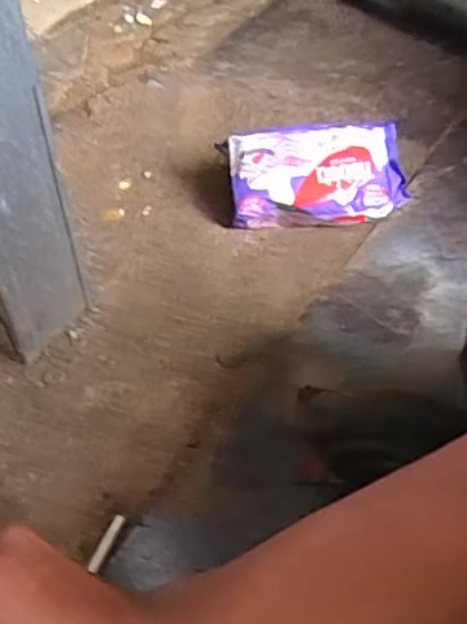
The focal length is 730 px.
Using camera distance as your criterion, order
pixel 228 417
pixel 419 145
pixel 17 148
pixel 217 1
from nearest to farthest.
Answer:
pixel 17 148, pixel 228 417, pixel 419 145, pixel 217 1

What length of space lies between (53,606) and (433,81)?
2.310ft

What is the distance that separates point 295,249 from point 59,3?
49.1 cm

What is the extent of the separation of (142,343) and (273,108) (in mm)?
339

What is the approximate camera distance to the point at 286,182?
0.65 meters

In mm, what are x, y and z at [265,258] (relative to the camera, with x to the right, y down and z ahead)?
(29, -49, 671)

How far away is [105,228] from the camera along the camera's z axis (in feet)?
2.22

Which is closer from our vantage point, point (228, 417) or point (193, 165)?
point (228, 417)

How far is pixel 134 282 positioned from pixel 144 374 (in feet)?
0.32

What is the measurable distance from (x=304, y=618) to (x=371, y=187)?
1.435 feet

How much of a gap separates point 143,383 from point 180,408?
0.04 m

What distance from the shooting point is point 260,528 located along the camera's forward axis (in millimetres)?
513

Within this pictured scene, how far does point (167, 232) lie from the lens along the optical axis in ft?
2.22

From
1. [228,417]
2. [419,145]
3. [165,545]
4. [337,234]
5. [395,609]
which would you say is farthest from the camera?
[419,145]

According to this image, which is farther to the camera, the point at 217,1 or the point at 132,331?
the point at 217,1

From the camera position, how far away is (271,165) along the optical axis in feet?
2.14

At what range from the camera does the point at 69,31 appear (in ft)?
2.85

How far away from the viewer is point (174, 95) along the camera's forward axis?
2.656 ft

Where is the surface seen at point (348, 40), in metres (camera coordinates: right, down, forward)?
(0.137, -0.324, 0.868)

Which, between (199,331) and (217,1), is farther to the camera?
(217,1)

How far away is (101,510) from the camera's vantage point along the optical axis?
1.700ft

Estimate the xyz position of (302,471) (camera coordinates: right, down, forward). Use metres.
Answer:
(0.051, 0.118, 0.538)

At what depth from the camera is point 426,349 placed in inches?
23.55
